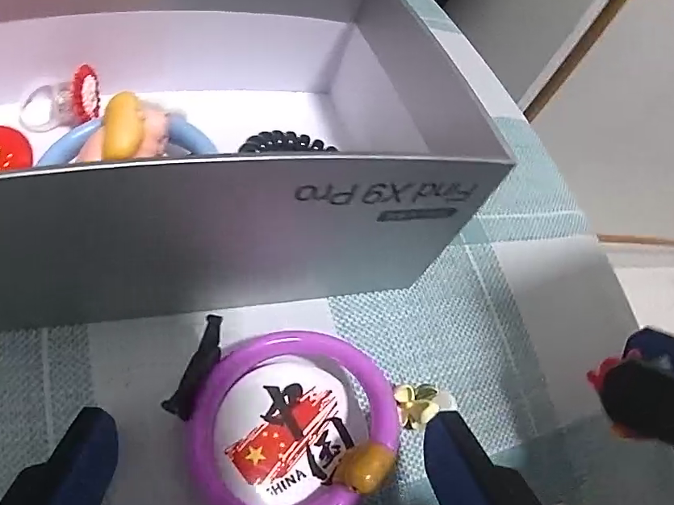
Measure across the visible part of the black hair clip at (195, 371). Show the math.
True size ≈ 2.6 cm
Edges: (174, 414), (222, 320)
Apparent size = sqrt((222 - 174)^2 + (414 - 320)^2) = 106 px
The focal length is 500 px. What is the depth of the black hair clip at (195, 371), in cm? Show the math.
Depth = focal length * true size / apparent size = 500 * 2.6 / 106 = 12.3 cm
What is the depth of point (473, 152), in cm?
11.8
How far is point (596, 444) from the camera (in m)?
0.15
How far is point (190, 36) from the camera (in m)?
0.16
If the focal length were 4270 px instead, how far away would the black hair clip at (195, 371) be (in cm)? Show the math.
Depth = focal length * true size / apparent size = 4270 * 2.6 / 106 = 104.7 cm
